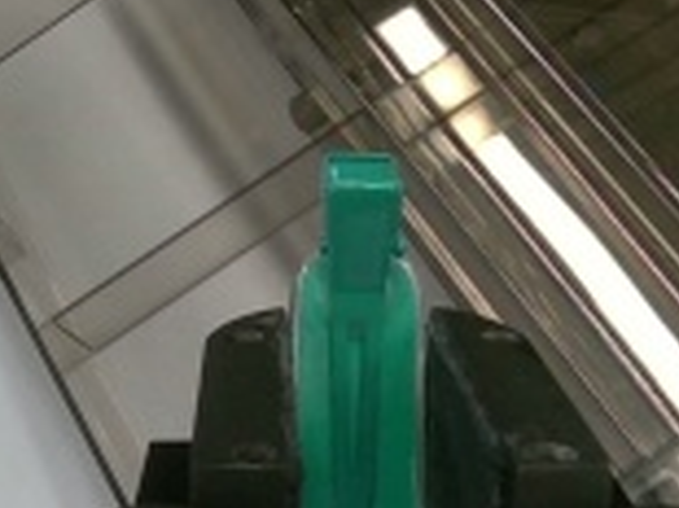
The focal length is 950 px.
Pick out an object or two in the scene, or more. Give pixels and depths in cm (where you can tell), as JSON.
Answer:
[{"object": "green plastic clip", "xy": [361, 409], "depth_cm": 9.5}, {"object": "box", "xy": [584, 98]}]

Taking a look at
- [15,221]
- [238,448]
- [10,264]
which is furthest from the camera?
[15,221]

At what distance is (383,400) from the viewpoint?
95mm

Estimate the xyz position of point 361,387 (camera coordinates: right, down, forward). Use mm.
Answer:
(2, 13, 95)

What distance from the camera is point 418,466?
98mm

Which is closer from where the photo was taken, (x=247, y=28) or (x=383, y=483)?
(x=383, y=483)

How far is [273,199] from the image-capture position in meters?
0.17

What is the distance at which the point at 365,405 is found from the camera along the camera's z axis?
3.72 inches

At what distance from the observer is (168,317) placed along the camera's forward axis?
0.25 metres

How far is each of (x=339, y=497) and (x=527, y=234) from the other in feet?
0.52

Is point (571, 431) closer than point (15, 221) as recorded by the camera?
Yes

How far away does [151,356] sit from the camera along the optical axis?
244 millimetres

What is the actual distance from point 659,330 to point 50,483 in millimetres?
153

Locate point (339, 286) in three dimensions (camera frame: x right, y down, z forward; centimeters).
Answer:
(0.0, 0.3, 9.6)

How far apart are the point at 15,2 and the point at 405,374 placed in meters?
0.14

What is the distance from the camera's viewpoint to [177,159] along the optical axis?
10.61 inches

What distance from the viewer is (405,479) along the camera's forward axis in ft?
0.31

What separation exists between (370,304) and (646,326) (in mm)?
150
